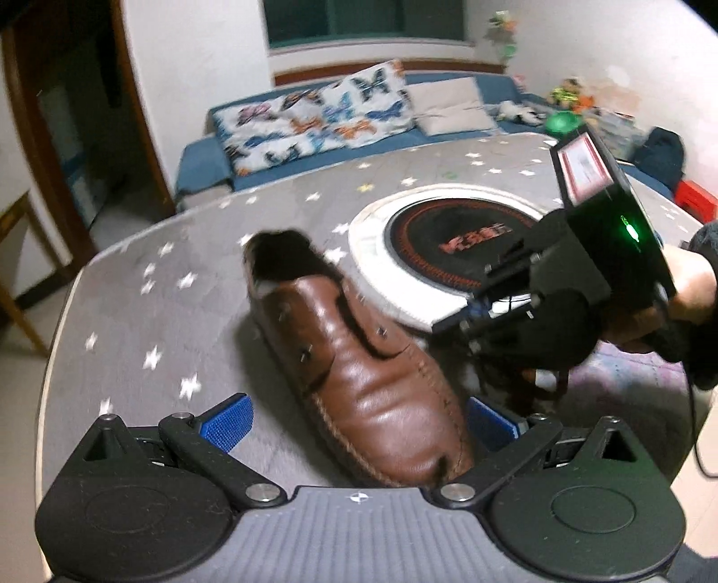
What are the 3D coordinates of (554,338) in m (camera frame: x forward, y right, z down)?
(0.154, 0.102, 0.012)

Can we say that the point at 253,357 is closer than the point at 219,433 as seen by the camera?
No

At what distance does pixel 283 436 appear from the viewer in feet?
0.766

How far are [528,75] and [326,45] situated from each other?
166.0 cm

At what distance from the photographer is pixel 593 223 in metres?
0.110

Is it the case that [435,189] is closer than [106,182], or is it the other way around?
[435,189]

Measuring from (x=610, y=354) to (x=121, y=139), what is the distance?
424.2 cm

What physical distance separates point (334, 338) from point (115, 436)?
0.457 feet

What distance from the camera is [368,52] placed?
2.064 metres

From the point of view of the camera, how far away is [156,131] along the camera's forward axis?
1454mm

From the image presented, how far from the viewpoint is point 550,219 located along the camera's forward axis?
0.209 meters

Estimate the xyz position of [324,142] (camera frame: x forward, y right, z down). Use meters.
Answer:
(1.600, -0.196, -0.922)

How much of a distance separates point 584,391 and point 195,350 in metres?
0.360

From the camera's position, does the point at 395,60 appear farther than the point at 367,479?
Yes

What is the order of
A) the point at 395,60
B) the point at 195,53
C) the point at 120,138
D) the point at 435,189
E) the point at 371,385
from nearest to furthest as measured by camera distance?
the point at 371,385 < the point at 435,189 < the point at 195,53 < the point at 395,60 < the point at 120,138

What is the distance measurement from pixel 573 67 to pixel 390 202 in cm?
250.1

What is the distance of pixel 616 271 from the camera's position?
11.8 cm

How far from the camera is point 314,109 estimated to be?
5.183 feet

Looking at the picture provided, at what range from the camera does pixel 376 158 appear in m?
0.615

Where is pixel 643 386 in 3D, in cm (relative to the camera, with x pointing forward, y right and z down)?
(22.2, 26.3, 6.5)

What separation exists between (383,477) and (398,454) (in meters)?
0.015

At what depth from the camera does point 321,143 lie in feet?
5.224

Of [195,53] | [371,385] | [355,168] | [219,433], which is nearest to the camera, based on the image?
[219,433]
